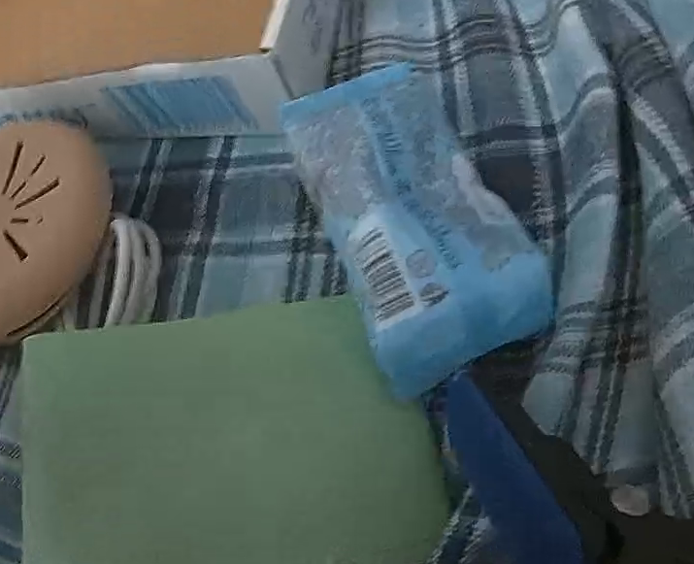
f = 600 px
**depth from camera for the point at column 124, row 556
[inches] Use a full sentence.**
The camera sees the point at column 124, row 556 at a depth of 4.5in.

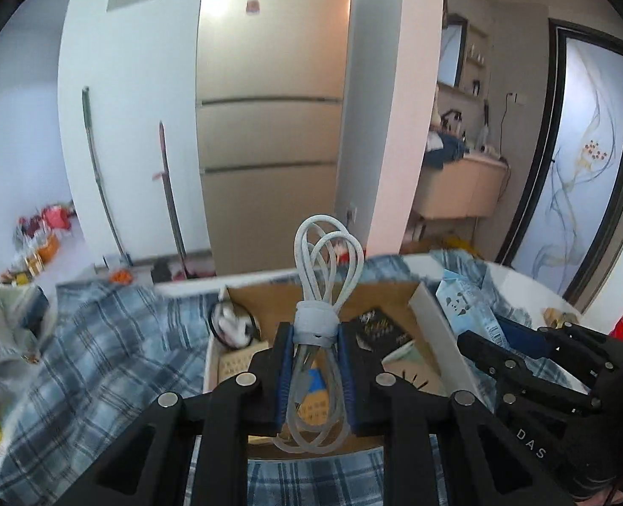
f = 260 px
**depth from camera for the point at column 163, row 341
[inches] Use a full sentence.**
The camera sees the point at column 163, row 341 at a depth of 9.9in.

